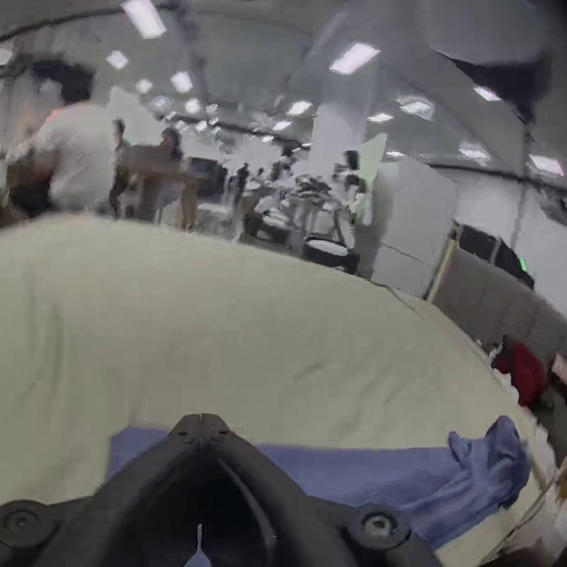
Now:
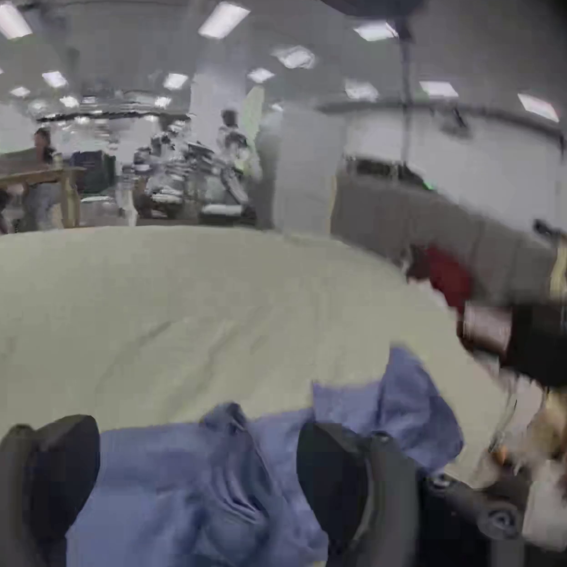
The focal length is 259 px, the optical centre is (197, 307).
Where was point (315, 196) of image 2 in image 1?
[417, 256]
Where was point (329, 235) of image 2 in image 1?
[431, 304]
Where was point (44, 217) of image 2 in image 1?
[159, 211]
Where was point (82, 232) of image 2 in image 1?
[219, 244]
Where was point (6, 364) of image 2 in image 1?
[187, 363]
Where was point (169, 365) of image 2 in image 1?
[330, 400]
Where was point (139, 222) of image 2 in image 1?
[245, 238]
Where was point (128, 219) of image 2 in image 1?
[232, 232]
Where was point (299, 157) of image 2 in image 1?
[410, 212]
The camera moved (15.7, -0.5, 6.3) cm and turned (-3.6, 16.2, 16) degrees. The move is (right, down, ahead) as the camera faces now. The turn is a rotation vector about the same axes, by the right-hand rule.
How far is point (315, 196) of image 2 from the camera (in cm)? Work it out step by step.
In image 1: (417, 256)
Lens distortion: too large to triangulate
Depth by eye: about 300.4 cm
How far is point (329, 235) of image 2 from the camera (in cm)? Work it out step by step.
In image 1: (431, 304)
Lens distortion: too large to triangulate
Depth by eye: about 124.9 cm
